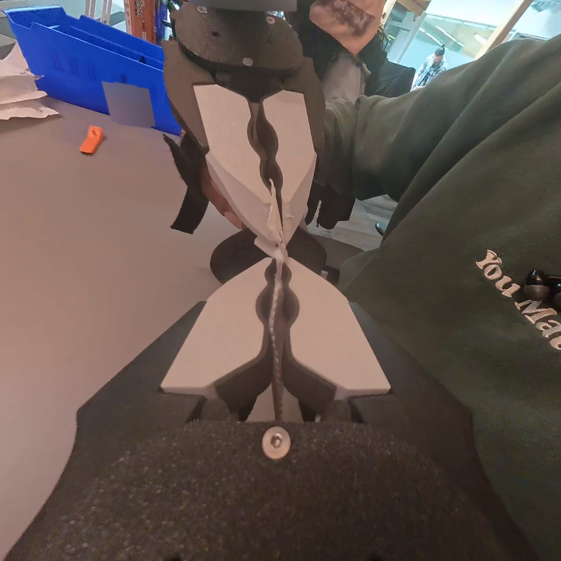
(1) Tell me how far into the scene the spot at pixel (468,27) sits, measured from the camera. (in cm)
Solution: 403.7 centimeters
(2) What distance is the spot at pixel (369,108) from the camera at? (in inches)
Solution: 13.3 inches
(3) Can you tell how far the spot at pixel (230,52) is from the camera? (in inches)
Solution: 5.1 inches
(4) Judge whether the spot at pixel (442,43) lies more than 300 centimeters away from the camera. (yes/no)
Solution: yes
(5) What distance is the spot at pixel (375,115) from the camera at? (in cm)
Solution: 33.1 centimeters
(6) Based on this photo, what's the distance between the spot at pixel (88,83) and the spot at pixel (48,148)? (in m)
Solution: 0.167 meters
